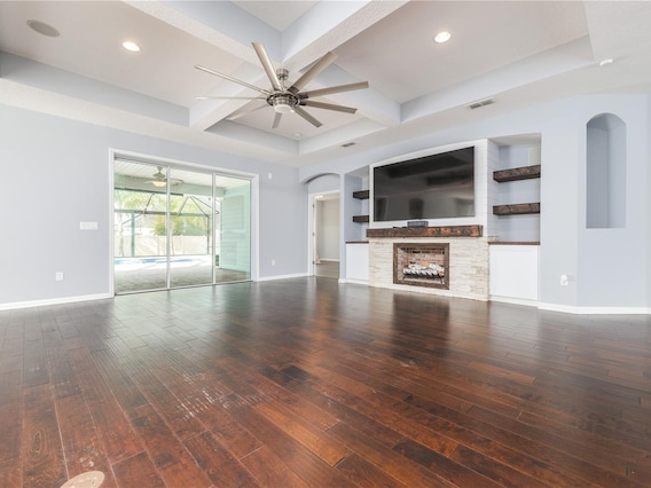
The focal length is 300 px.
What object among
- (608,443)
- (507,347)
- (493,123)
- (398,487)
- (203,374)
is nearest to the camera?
(398,487)

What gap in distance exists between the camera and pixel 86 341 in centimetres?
289

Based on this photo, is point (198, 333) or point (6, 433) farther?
point (198, 333)

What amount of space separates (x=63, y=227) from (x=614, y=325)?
7534 millimetres

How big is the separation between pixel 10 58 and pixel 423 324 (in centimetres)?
580

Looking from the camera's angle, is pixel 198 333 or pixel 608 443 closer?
pixel 608 443

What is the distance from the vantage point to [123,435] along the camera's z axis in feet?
4.92

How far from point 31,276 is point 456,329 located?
5.87 m

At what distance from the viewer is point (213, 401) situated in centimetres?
182

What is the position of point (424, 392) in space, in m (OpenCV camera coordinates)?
(0.62, 0.93, 1.90)

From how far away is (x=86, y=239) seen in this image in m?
4.96

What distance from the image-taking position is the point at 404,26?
3140 mm

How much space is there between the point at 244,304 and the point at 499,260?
3966 millimetres

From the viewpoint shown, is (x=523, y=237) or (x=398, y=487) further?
(x=523, y=237)

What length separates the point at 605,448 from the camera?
1.38 metres

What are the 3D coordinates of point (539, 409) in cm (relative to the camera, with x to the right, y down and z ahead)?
(121, 93, 170)

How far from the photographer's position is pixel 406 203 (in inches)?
226

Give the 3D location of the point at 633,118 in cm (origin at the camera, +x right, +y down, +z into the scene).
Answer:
(399, -163, 388)

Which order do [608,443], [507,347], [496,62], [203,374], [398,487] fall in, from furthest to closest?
[496,62]
[507,347]
[203,374]
[608,443]
[398,487]

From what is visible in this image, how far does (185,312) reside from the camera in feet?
13.3

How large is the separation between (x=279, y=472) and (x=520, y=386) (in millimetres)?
1624

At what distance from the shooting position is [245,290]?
584 cm

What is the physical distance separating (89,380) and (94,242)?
379cm
